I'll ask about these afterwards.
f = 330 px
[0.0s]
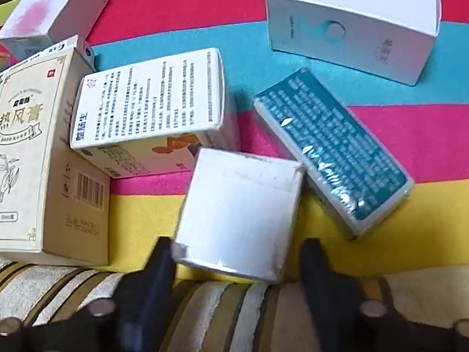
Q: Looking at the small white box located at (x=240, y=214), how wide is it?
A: 4 cm
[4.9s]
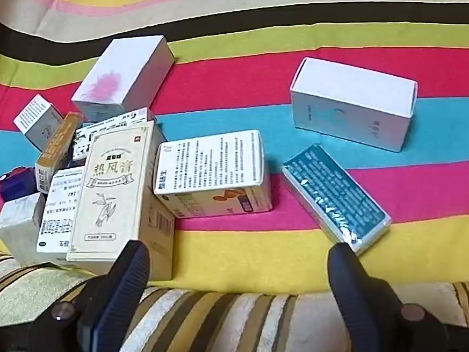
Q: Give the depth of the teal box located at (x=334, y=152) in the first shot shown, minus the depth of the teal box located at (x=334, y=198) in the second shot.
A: -6 cm
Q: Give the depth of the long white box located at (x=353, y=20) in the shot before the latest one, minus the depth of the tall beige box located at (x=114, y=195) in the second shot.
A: -5 cm
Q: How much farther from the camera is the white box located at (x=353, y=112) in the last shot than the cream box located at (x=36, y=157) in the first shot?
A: 9 cm
